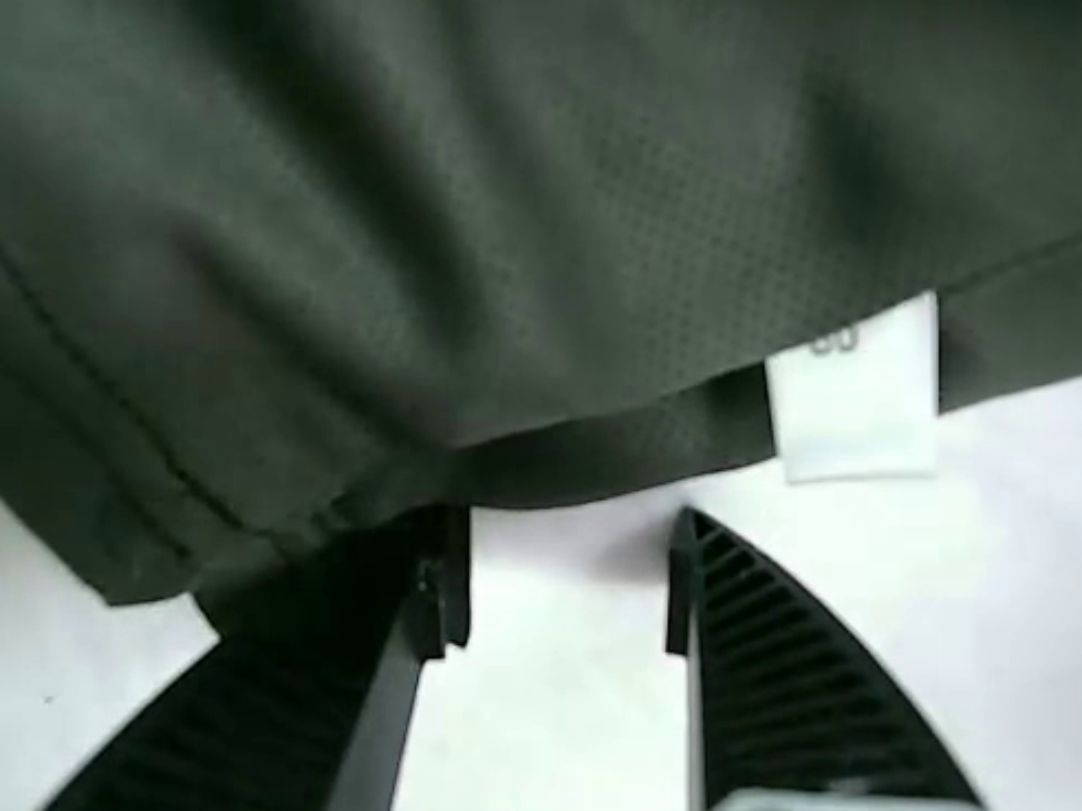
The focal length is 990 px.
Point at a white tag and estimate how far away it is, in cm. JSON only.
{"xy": [856, 391], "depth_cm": 10.7}
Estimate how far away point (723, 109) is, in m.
0.098
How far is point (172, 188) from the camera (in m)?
0.097
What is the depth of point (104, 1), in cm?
9.3
